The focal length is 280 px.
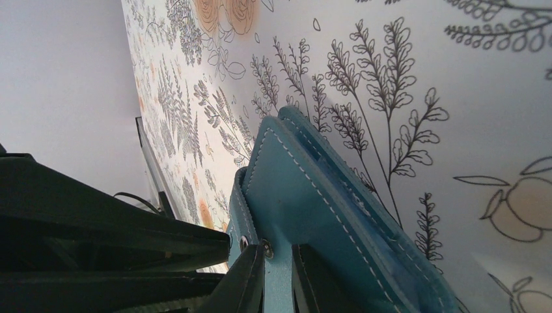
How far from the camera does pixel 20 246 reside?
93 millimetres

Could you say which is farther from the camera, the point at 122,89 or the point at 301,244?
the point at 122,89

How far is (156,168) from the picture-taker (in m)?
0.51

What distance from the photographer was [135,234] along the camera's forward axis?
0.309ft

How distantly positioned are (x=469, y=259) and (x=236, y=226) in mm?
86

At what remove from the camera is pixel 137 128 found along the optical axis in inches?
24.53

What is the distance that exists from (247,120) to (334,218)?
0.08 m

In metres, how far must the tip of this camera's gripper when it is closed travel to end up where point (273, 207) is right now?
0.02

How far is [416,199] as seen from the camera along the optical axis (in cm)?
6.9

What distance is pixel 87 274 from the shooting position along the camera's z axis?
8.0cm

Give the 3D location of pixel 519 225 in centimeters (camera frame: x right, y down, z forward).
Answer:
(4.5, 1.2, 5.1)

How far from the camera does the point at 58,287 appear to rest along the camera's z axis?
0.239ft

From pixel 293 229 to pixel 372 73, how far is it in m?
0.05

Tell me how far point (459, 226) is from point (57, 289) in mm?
100

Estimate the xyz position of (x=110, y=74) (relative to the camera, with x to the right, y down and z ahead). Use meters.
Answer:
(-0.315, -0.159, 0.522)

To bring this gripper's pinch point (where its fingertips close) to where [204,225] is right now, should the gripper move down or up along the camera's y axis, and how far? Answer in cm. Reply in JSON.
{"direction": "down", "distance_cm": 3.3}

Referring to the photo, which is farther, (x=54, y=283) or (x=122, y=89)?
(x=122, y=89)

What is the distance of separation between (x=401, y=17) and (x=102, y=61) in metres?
0.58

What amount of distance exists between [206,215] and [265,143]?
0.640ft

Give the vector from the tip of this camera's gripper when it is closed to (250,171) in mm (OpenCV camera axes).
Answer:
(-12, -29, 14)

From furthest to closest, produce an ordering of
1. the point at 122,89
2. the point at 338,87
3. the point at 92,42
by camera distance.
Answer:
the point at 122,89 → the point at 92,42 → the point at 338,87

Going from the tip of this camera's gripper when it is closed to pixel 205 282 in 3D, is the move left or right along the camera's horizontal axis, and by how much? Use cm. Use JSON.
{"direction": "left", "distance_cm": 2.6}

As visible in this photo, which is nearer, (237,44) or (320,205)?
(320,205)

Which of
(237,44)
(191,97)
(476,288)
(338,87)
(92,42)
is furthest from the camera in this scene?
(92,42)

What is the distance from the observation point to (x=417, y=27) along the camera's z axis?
0.06m

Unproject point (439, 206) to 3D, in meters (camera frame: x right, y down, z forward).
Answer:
(0.037, 0.011, 0.064)

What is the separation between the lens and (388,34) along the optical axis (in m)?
0.07
